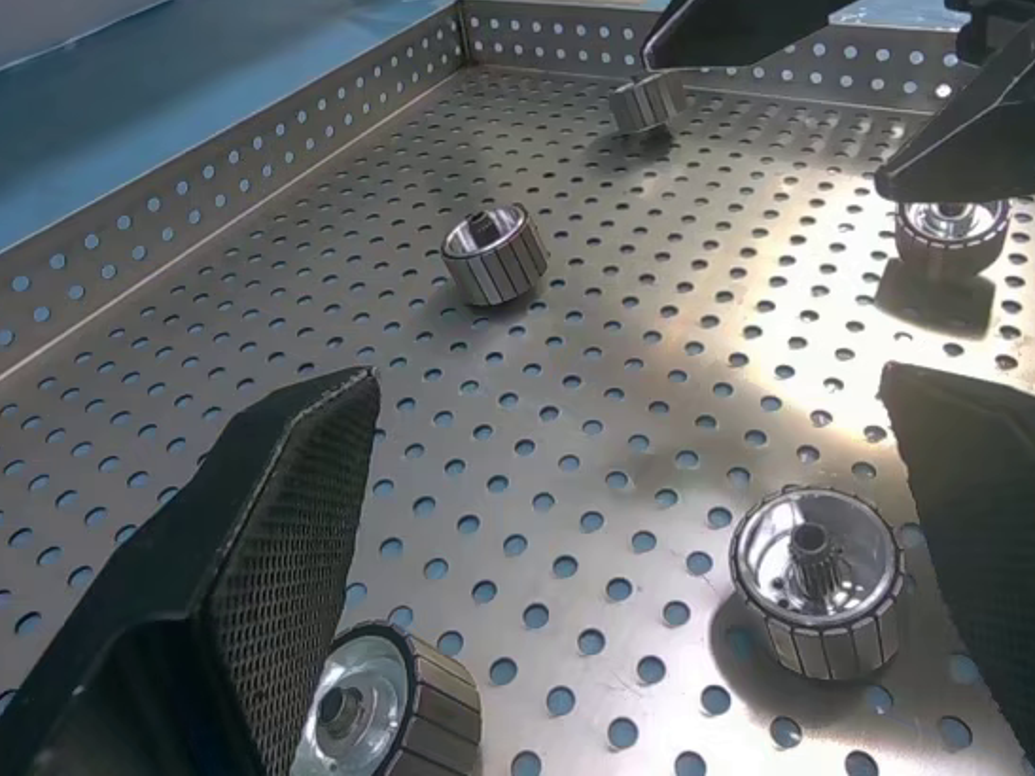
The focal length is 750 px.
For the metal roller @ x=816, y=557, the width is thirty-four millimetres.
